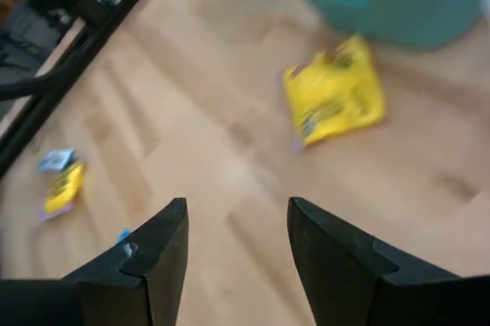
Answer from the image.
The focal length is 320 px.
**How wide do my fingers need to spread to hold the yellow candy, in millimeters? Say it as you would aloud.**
sixty-seven millimetres

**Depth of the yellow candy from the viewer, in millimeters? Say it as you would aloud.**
two hundred twenty-seven millimetres

